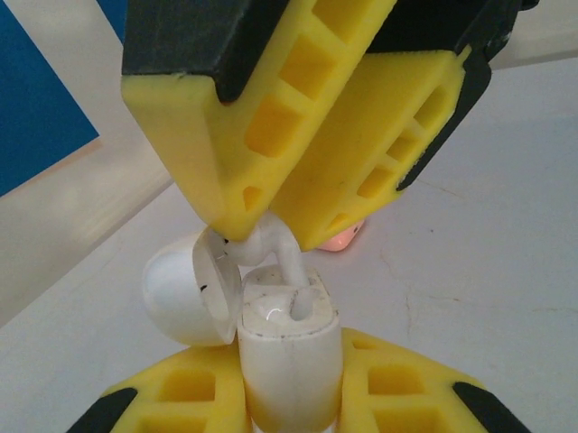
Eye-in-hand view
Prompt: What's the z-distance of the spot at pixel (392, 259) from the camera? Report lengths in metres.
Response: around 0.311 metres

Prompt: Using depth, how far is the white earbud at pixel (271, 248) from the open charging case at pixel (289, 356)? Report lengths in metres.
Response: around 0.027 metres

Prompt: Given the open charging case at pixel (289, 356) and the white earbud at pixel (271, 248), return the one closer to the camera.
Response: the open charging case

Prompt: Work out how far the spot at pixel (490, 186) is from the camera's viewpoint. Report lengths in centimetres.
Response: around 33.9 centimetres

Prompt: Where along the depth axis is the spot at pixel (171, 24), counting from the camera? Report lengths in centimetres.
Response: around 6.2 centimetres

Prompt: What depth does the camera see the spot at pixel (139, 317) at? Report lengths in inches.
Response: around 14.6 inches

